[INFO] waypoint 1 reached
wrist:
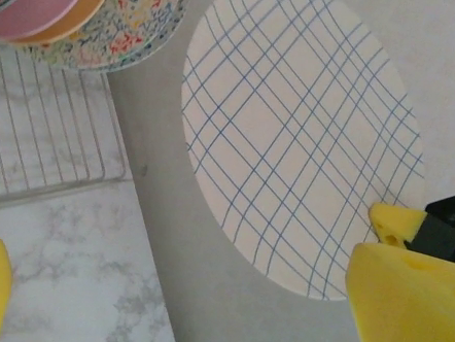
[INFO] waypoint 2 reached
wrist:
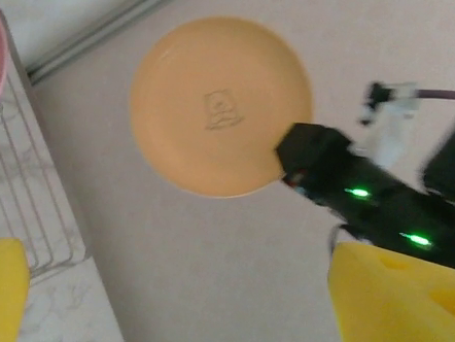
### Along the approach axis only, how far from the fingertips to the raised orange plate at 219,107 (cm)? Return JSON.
{"estimate_cm": 34.8}

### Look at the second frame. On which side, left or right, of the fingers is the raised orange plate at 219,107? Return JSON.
{"estimate": "right"}

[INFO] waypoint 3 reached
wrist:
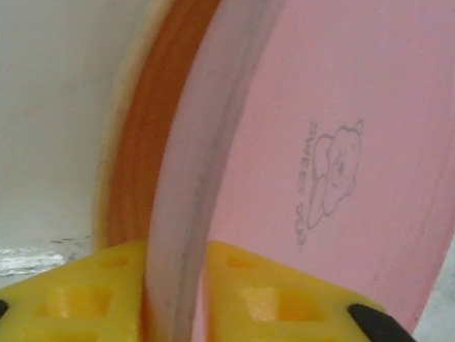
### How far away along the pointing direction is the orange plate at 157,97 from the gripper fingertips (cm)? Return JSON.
{"estimate_cm": 3.6}

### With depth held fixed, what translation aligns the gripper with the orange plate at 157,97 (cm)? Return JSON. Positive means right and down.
{"right_cm": -0.7, "down_cm": -2.6}

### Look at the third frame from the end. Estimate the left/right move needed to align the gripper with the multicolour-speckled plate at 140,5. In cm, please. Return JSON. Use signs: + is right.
{"right_cm": -5.1}

